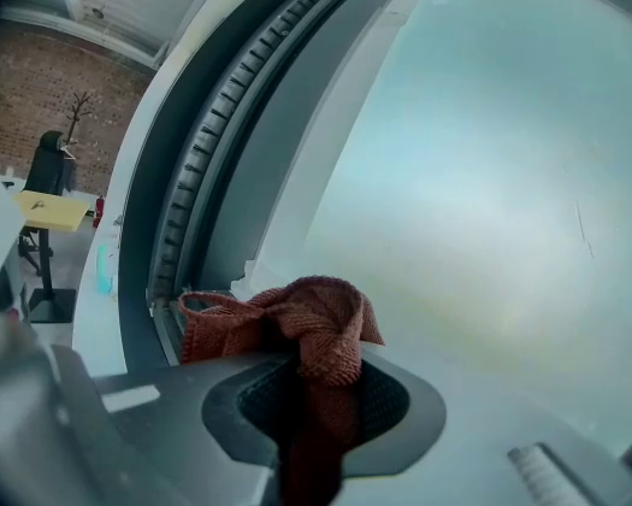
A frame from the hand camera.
Query: How far from the camera would you say the surface at [447, 262] is (cm)?
Result: 9.0 cm
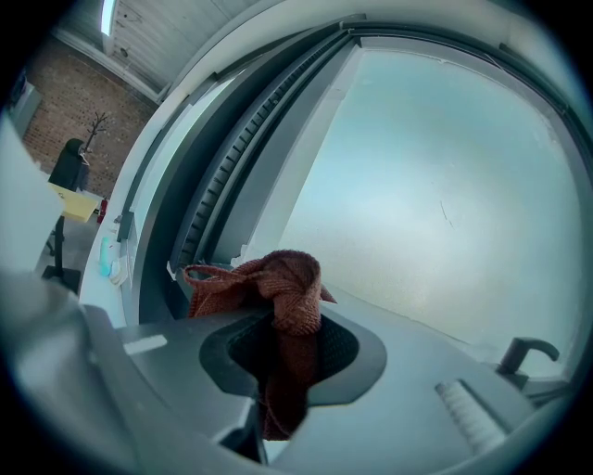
Query: How far from the camera would you say the surface at [384, 198] is (cm)?
Result: 14.2 cm
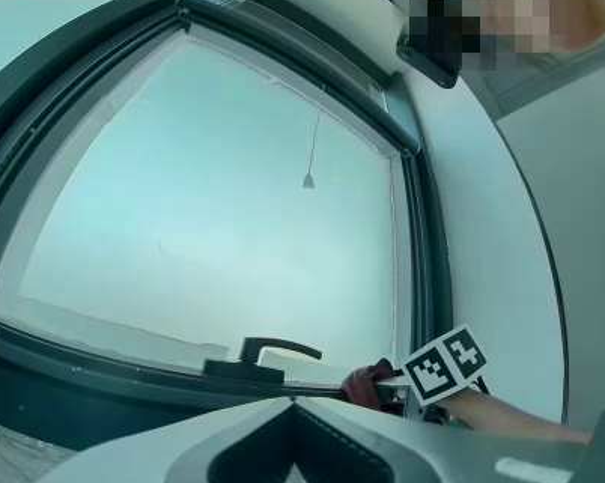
Query: How far from the camera would you say the handle at [252, 351] is (cm)?
Result: 28.3 cm
